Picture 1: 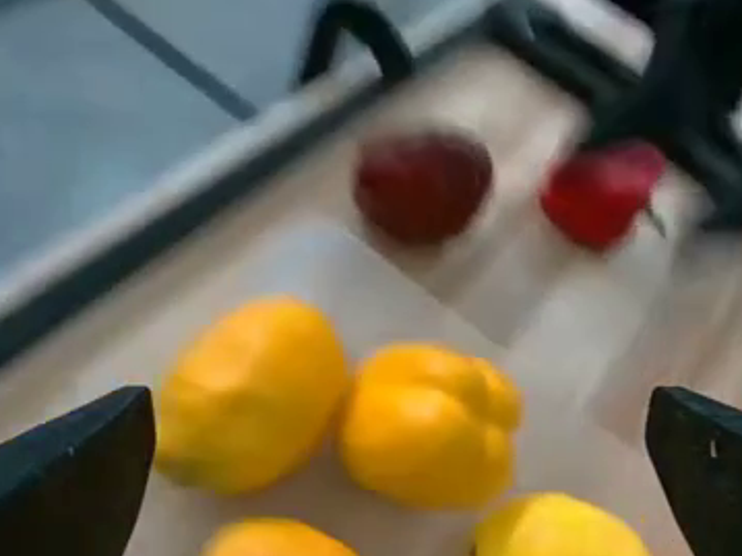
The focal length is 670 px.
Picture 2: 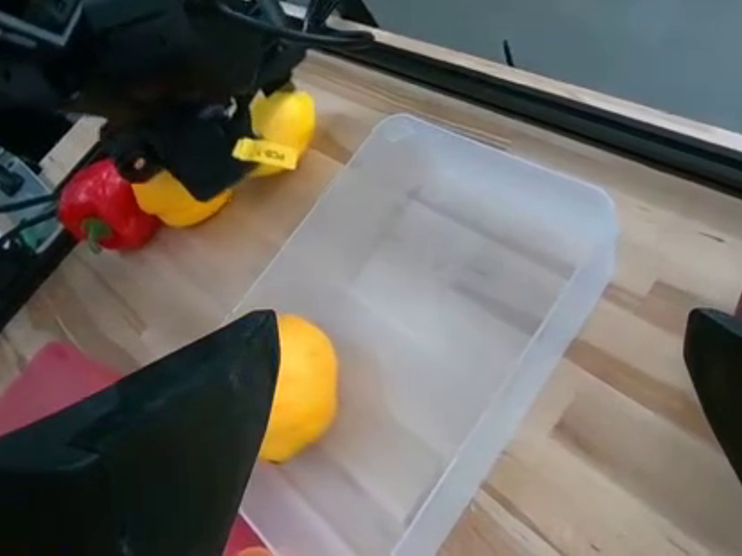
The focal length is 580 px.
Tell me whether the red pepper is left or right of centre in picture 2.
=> left
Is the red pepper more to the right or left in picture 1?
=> right
